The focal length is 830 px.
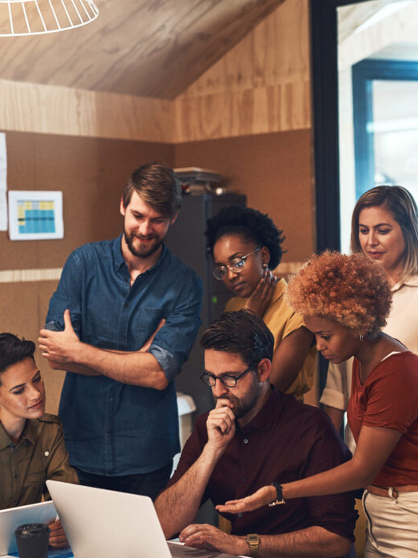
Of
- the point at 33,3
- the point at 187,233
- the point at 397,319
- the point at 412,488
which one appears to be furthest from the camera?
the point at 187,233

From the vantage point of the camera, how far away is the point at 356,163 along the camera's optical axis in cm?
399

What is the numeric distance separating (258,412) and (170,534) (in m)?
0.42

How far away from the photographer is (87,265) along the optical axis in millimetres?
2926

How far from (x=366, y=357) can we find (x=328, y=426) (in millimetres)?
258

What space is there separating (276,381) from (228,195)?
5.51 ft

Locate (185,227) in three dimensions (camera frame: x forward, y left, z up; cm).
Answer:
(409, 12, 25)

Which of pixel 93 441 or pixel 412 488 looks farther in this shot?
pixel 93 441

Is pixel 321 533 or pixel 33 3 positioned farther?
pixel 33 3

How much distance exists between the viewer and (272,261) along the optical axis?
2.97 metres

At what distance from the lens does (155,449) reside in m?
2.86

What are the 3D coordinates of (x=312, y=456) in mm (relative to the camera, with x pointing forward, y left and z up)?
(2208, -278, -477)

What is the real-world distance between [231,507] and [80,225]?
216 cm

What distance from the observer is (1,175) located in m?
3.51

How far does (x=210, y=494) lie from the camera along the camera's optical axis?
2348 mm

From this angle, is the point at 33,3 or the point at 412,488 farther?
the point at 33,3

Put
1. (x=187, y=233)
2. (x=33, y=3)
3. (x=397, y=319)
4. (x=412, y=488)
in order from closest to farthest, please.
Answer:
(x=412, y=488)
(x=397, y=319)
(x=33, y=3)
(x=187, y=233)

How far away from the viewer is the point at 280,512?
2206 millimetres

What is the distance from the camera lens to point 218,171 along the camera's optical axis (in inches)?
170

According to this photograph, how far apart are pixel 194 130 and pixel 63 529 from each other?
2714 millimetres

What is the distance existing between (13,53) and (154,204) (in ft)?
3.81

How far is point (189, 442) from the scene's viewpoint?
241 cm

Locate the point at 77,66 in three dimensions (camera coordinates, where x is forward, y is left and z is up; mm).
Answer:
(3748, 596, 958)
